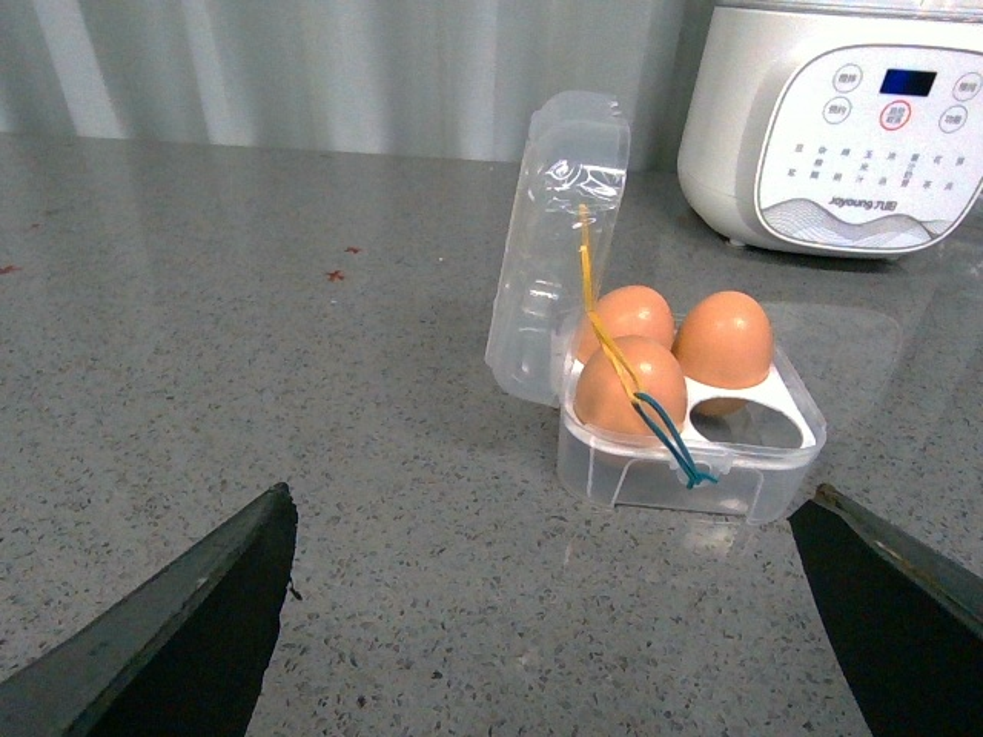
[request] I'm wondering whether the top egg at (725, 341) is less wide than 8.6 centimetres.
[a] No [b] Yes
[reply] b
